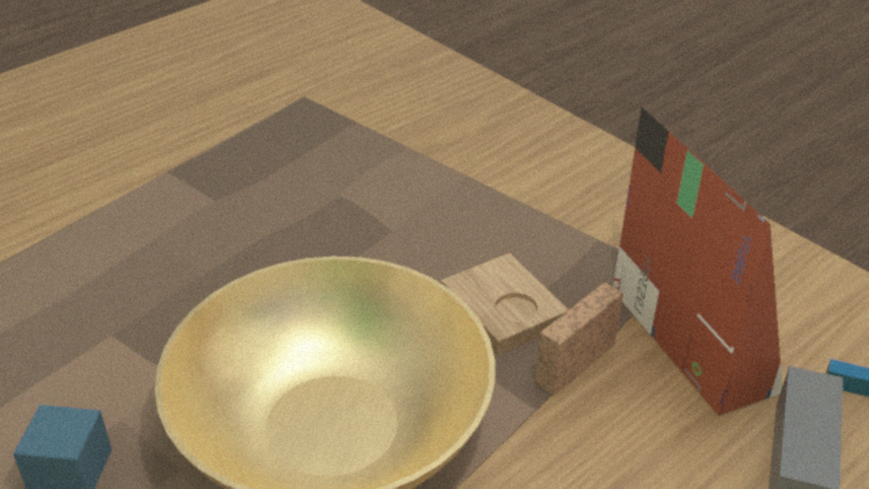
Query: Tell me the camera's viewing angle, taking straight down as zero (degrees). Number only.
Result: 51
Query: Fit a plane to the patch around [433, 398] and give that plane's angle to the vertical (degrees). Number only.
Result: 54
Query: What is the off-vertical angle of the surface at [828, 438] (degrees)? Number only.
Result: 90
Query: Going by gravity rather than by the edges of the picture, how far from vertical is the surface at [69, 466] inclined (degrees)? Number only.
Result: 1
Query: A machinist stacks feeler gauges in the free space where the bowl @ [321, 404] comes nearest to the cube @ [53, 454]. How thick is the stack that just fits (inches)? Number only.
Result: 1.4
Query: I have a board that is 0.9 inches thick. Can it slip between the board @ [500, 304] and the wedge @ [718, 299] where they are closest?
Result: yes
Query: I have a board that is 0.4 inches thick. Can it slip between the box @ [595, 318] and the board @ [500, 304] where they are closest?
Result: yes
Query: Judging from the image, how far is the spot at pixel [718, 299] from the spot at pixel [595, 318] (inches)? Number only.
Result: 2.8
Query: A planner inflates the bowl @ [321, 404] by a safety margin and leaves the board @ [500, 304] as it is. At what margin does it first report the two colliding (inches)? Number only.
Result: 1.5
